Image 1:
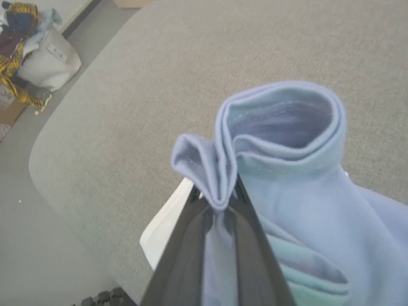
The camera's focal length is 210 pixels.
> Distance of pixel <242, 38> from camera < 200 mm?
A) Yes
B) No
B
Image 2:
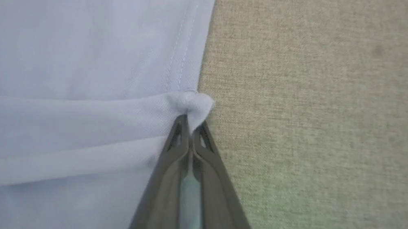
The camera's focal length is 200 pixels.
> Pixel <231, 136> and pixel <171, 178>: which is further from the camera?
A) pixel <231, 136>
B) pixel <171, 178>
A
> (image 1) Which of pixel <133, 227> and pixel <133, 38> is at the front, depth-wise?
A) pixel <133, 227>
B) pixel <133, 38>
A
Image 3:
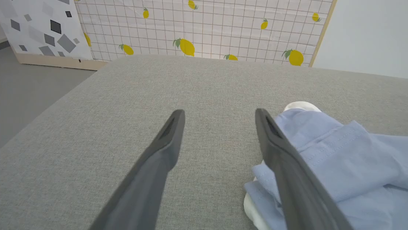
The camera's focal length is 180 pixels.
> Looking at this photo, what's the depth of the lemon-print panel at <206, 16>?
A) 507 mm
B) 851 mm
B
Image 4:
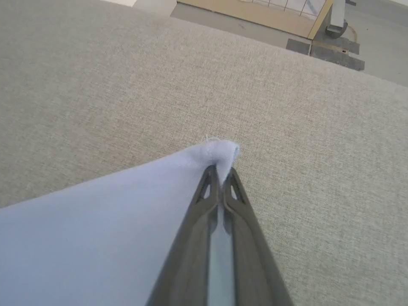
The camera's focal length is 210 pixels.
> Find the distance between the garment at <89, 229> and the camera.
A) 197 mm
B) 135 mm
B
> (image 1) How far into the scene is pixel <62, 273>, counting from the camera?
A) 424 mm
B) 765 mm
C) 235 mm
B
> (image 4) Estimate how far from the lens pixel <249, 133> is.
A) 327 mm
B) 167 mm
B
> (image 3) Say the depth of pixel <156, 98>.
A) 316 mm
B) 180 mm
A
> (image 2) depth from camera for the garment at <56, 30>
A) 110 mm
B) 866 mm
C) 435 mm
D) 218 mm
A
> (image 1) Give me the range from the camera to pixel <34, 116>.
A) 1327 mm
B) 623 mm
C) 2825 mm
A
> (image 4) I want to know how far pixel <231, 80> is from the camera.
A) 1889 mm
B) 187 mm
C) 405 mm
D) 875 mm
B
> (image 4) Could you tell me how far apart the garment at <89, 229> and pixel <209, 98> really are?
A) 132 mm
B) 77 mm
A
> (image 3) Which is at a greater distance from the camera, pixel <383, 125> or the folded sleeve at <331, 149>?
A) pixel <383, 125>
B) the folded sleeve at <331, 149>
A
